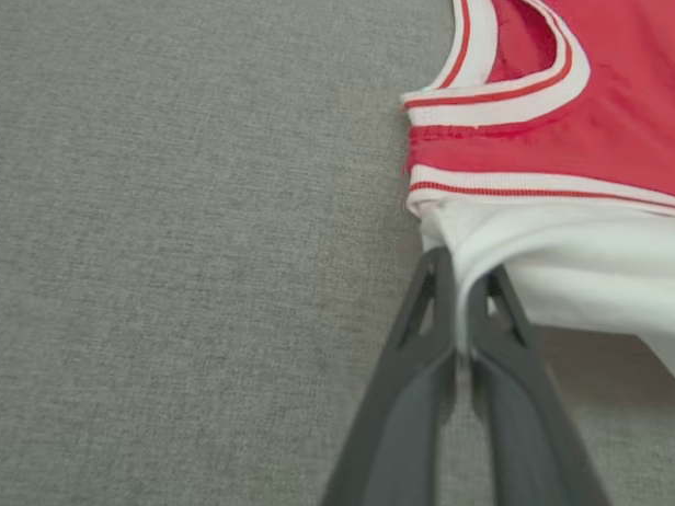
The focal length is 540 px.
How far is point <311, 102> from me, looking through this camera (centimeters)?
23.9 centimeters.
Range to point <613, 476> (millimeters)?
163 millimeters.
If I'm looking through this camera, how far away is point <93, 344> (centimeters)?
18.8 centimeters.
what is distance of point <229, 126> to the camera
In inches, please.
9.1 inches.
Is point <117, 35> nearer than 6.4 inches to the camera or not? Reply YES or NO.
NO.
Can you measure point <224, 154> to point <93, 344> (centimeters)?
8.1 centimeters.
